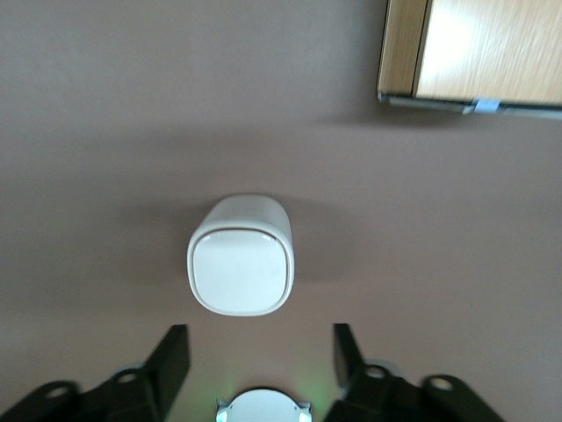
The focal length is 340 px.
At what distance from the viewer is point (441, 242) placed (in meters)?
0.552

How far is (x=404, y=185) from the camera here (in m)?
0.520

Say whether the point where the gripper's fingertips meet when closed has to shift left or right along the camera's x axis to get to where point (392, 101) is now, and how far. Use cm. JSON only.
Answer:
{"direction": "right", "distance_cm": 14.2}

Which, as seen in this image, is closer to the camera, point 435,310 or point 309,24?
point 309,24

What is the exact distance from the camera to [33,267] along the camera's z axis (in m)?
0.575

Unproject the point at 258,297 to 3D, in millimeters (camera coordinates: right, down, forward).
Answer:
(-34, 110, 432)

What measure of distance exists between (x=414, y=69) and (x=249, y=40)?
0.229 meters

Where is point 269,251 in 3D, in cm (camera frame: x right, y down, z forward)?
(-1.9, 4.8, 41.1)

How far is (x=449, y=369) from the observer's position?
0.645 metres

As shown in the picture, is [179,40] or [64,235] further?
[64,235]

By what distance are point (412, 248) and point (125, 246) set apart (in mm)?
476

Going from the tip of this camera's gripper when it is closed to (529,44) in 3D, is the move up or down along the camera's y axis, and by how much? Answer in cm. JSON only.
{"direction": "up", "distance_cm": 20.8}

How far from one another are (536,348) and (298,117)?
61.3 centimetres

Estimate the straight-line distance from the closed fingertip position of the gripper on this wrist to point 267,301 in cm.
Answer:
28.7

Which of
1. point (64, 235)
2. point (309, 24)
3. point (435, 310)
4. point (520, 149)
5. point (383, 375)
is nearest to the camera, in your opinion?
point (383, 375)

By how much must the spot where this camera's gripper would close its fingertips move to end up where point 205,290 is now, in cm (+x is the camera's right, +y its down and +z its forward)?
(-9.0, 4.7, 27.4)

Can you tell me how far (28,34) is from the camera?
0.452 m

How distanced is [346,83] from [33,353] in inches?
29.19

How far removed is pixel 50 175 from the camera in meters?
0.519

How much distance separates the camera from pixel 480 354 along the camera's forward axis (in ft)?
2.073

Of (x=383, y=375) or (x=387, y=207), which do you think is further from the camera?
(x=387, y=207)

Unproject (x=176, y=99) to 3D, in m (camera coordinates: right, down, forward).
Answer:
(-0.155, -0.159, 0.479)

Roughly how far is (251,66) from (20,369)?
0.716 meters

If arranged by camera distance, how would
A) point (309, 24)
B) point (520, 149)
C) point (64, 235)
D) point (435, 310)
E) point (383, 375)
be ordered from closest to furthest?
point (383, 375), point (309, 24), point (520, 149), point (64, 235), point (435, 310)

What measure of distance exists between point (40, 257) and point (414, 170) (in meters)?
0.629

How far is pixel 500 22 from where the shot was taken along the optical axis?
0.304 m

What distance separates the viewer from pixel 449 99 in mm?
328
